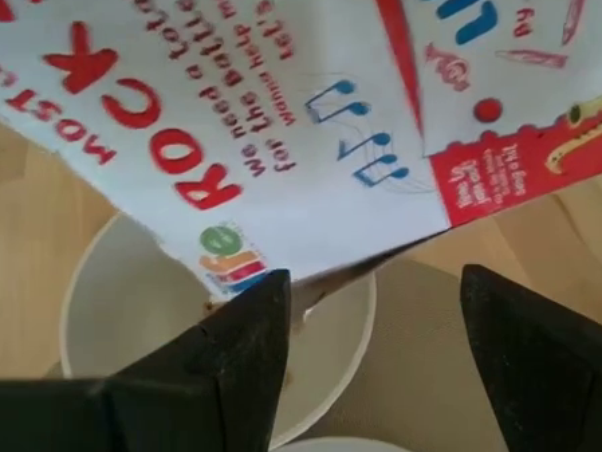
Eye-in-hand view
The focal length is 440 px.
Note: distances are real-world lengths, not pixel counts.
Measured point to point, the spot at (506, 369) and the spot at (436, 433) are 0.176 meters apart.
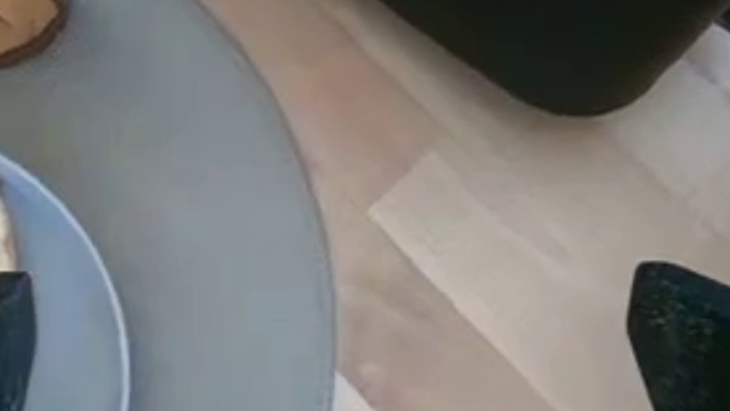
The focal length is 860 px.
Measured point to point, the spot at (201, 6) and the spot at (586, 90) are 0.151 meters apart.
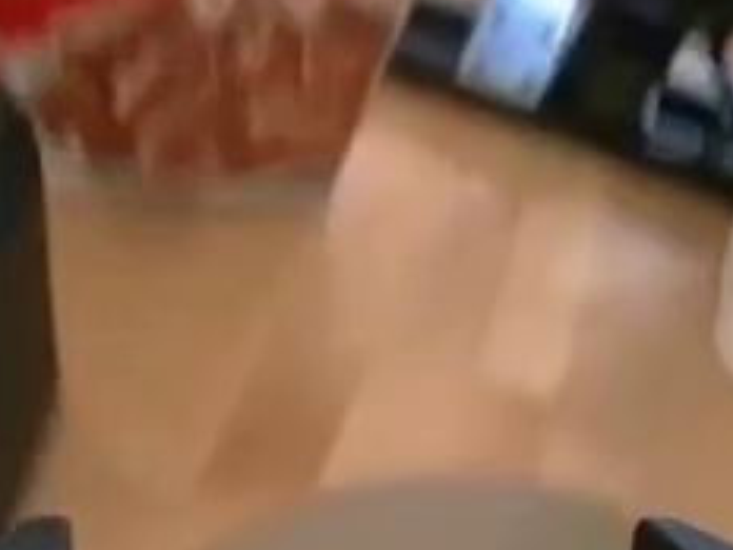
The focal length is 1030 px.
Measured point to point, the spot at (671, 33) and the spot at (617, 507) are 0.259 meters apart.
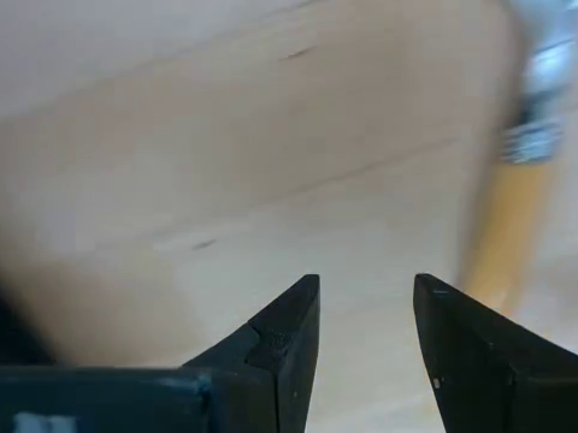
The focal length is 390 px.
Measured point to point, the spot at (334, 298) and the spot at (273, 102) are 0.076 meters apart.
